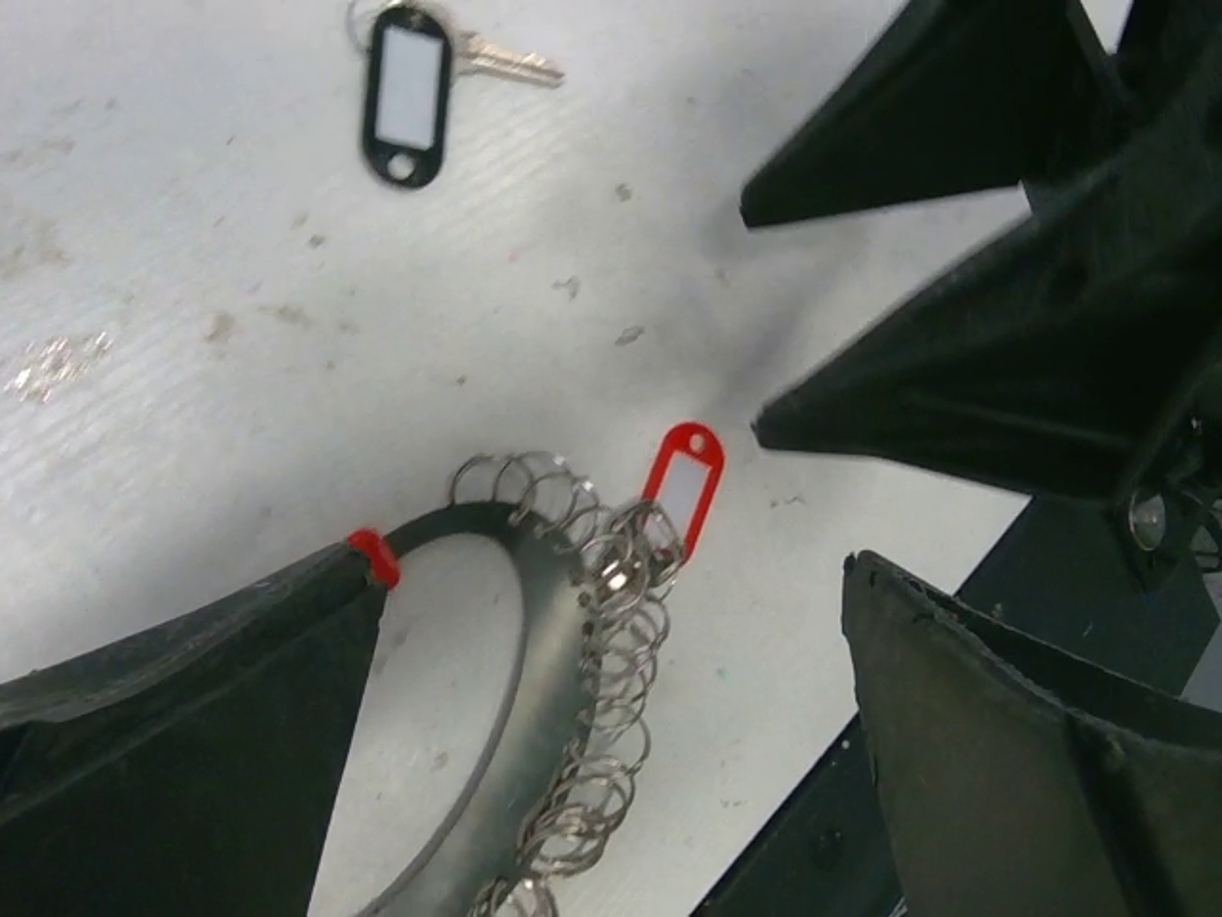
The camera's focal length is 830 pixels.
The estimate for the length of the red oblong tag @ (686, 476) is 3.3 cm.
